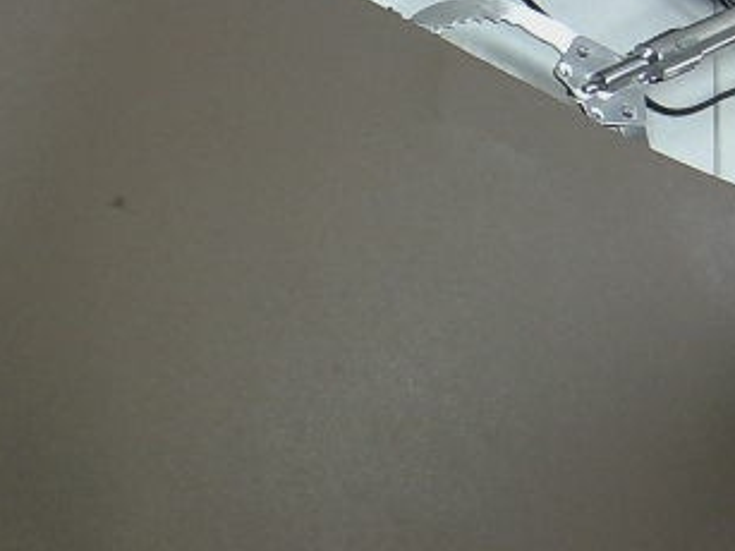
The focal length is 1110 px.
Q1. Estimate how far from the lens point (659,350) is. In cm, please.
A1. 35

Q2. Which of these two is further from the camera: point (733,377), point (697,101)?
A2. point (697,101)

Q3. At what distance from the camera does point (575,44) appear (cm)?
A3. 55

